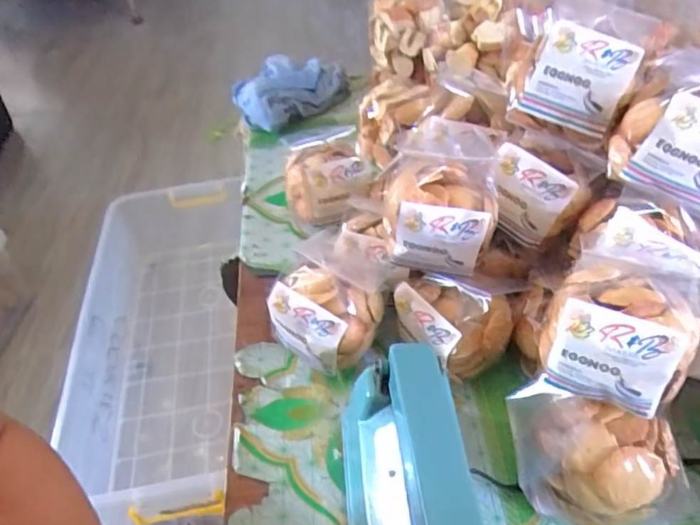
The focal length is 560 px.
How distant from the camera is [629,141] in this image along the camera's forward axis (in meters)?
0.424

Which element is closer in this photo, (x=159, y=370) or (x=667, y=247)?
(x=667, y=247)

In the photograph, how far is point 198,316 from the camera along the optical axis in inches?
55.23

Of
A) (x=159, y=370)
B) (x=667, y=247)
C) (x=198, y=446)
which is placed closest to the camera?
(x=667, y=247)

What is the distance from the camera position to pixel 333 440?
45.7 cm

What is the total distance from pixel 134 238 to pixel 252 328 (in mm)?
1118

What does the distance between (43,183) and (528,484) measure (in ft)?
6.314

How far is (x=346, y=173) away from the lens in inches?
24.33

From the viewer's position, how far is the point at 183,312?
1.416 meters

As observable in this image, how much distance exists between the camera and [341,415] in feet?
1.541

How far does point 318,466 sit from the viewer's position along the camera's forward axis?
0.441 metres

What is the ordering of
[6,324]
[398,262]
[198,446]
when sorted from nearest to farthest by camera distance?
1. [398,262]
2. [198,446]
3. [6,324]

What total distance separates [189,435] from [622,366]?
99.2 cm

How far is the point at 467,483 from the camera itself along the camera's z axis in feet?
1.083

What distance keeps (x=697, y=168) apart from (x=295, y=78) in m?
0.576

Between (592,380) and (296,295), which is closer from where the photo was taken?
(592,380)

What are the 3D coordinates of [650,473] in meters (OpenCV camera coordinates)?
(0.193, 0.135, 0.360)

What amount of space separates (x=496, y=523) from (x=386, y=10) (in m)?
0.631

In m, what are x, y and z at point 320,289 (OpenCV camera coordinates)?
(-0.025, 0.023, 0.474)

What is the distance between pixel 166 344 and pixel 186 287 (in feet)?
0.749

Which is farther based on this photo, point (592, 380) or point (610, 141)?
point (610, 141)

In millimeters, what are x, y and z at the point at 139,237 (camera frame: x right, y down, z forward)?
(-580, -67, 1543)

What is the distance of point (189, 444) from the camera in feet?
3.731
